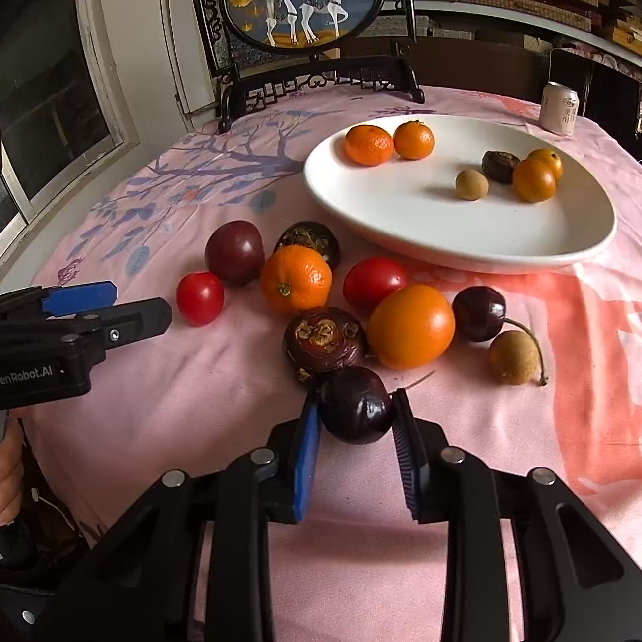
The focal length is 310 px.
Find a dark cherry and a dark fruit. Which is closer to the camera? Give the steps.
Dark cherry: pixel (480, 307), depth ≈ 13.2 cm
Dark fruit: pixel (353, 396), depth ≈ 10.7 cm
Comparison: 10.7 < 13.2
Answer: dark fruit
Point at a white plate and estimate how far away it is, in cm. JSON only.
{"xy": [405, 206], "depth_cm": 21.4}
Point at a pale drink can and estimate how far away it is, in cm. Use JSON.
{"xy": [559, 101], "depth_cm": 30.9}
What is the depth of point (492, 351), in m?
0.13
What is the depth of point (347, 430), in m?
0.11
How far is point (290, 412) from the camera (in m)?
0.13
